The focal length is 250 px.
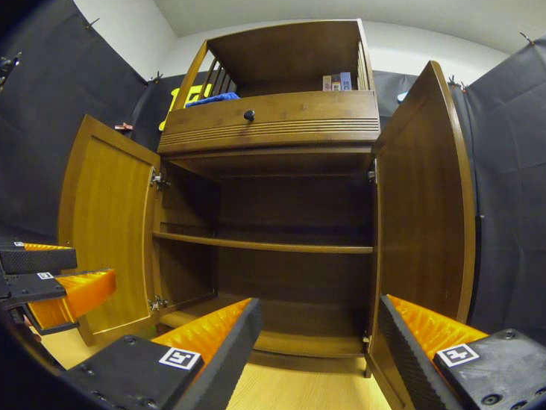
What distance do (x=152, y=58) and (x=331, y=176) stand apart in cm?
196.8

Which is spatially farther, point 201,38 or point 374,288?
point 201,38

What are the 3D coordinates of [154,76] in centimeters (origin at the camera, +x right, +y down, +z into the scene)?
(-81.9, -89.7, 119.7)

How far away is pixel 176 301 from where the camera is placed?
0.663m

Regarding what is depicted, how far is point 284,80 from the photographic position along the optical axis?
960 millimetres

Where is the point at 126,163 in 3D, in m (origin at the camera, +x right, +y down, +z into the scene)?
(-0.351, -0.102, 0.480)

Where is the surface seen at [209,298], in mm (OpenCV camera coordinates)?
(-254, 403, 836)

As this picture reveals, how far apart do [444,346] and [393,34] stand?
227.0 cm

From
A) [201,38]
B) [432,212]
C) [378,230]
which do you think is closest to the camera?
[432,212]

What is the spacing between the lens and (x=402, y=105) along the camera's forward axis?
261mm

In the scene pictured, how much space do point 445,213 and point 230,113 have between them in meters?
0.539

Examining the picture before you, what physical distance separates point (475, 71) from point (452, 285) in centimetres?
212.1

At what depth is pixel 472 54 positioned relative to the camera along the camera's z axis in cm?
110.6

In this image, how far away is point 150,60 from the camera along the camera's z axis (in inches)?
58.92

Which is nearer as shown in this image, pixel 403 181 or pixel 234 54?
pixel 403 181

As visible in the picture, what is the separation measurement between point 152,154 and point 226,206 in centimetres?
40.6

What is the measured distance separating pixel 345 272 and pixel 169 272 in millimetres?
607

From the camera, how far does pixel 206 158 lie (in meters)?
0.589

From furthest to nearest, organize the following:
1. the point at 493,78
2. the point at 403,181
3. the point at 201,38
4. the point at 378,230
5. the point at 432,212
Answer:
the point at 201,38 > the point at 493,78 > the point at 378,230 > the point at 403,181 > the point at 432,212

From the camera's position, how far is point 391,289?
31.5 centimetres

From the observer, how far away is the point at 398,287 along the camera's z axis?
11.25 inches

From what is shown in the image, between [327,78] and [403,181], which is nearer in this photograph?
[403,181]

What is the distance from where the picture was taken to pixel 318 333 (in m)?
0.585
